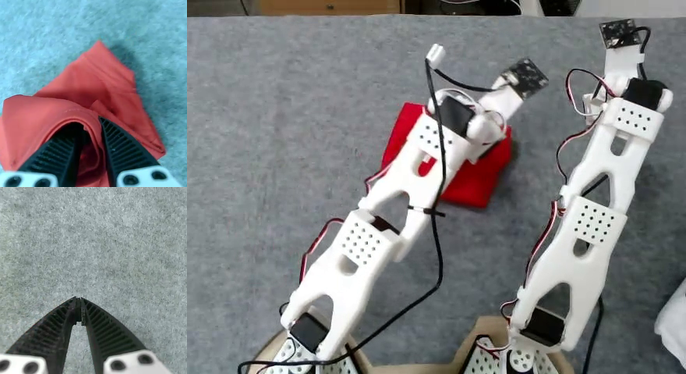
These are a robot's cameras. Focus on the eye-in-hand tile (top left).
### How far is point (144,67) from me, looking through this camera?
About 19.0 cm

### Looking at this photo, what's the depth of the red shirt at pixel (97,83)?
About 19.0 cm

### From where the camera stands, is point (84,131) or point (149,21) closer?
Point (84,131)

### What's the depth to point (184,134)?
About 18.2 cm

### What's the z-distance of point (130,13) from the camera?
About 19.2 cm

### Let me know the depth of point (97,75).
About 19.0 cm

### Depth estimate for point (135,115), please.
About 18.2 cm

